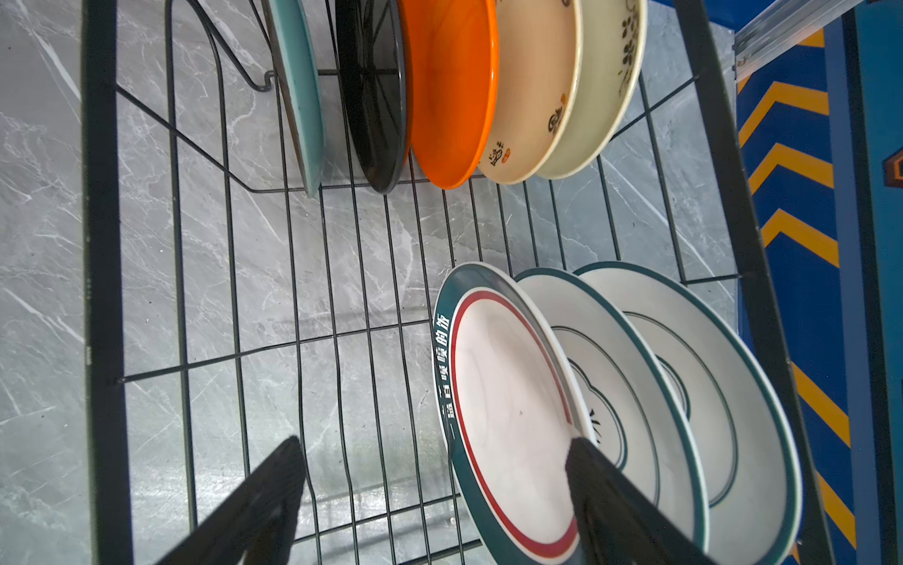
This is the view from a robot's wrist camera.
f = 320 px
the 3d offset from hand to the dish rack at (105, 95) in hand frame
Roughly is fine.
5 inches to the left, 4 inches up and 3 inches forward to get there.
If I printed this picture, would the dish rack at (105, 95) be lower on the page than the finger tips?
Nope.
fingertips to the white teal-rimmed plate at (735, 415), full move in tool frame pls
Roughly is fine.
In the end effector's frame, the offset from the fingertips to the white teal-rimmed plate at (735, 415) is 6 inches to the right, 2 inches down and 2 inches forward.
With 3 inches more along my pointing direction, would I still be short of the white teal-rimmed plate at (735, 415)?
nope
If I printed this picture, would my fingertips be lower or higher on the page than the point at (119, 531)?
In the picture, the fingertips appear higher than the point at (119, 531).
